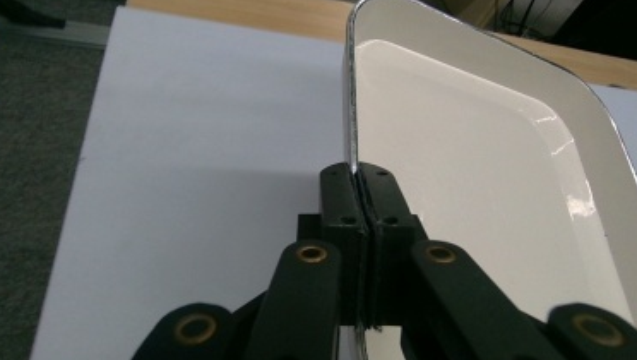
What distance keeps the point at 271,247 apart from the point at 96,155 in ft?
0.32

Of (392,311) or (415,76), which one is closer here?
(392,311)

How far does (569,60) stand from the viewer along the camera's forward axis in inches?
17.52

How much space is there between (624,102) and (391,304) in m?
0.45

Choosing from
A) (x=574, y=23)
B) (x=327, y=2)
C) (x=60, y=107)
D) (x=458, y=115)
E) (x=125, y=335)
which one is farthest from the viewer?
(x=574, y=23)

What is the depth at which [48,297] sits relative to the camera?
0.14 meters

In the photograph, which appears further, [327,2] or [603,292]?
[327,2]

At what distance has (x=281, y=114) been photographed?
0.23 metres

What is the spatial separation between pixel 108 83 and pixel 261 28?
0.469 feet

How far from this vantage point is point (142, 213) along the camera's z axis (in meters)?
0.17

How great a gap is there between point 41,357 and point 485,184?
0.18 meters

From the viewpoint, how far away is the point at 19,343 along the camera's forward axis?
62.1cm

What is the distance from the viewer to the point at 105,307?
0.15 m

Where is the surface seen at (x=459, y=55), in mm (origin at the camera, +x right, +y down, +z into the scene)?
(67, -59, 174)

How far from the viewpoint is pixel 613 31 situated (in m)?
1.21

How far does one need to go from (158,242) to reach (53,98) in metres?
0.95

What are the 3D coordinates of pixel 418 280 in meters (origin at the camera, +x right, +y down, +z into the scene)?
(0.016, 0.016, 0.061)

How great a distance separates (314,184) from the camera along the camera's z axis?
0.695 feet

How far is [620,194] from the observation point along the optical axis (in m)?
0.17

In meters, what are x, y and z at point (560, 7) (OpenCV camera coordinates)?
(1.095, -0.778, 1.656)

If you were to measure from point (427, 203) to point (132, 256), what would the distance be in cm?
12.6

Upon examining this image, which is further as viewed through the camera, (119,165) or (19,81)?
(19,81)

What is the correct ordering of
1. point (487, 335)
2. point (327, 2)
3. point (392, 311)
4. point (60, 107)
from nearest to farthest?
point (487, 335), point (392, 311), point (327, 2), point (60, 107)
